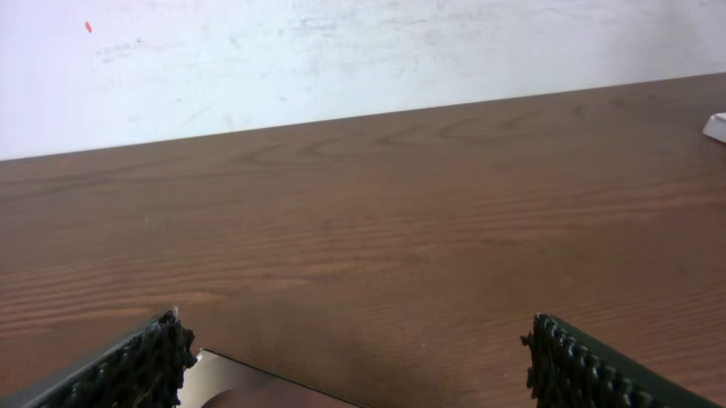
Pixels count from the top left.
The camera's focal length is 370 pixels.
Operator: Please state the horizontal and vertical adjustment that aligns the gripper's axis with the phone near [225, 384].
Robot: Left: 0.092 meters and down: 0.139 meters
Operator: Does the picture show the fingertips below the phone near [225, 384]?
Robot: No
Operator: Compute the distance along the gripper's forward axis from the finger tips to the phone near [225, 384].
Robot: About 0.092 meters
